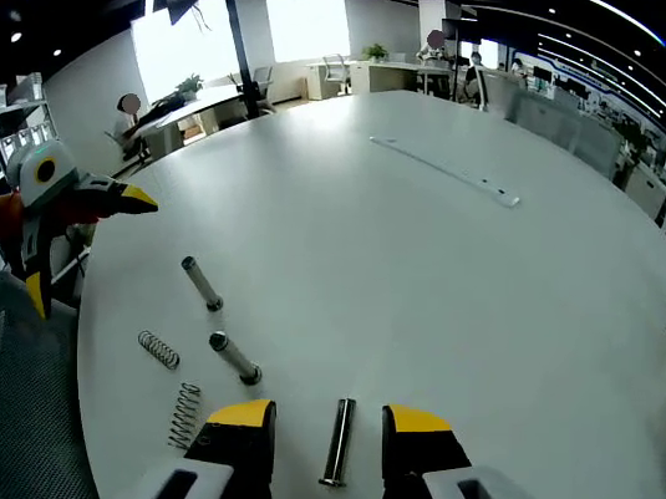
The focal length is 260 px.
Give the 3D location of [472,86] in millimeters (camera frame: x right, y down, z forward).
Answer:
(2046, -2465, 2958)

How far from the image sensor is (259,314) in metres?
0.21

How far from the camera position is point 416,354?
17.8 cm

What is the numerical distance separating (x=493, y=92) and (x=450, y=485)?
202.6 centimetres

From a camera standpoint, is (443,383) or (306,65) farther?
(306,65)

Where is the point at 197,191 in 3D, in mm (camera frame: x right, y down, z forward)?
(-228, -105, 402)

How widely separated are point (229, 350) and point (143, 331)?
0.472ft

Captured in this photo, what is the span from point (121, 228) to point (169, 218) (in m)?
0.12

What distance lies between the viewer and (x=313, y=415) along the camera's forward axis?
0.493ft

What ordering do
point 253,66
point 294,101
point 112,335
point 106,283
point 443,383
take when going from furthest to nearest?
point 294,101, point 253,66, point 106,283, point 112,335, point 443,383

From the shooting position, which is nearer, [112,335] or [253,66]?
[112,335]

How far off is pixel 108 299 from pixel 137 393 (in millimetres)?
153

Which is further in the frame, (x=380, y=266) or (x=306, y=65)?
(x=306, y=65)

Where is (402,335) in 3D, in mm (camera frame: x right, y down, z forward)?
(54, 65, 190)

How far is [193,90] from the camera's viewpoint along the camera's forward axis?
2.22 meters

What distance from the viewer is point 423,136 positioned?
1.662 feet

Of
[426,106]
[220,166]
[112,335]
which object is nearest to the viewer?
[112,335]

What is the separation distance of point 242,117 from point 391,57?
2.96 metres

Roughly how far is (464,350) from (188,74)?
4453 mm

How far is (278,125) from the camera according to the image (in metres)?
0.63

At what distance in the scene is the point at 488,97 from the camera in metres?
1.42

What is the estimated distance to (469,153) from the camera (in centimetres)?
44.4

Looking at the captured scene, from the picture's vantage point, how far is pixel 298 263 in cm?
25.5
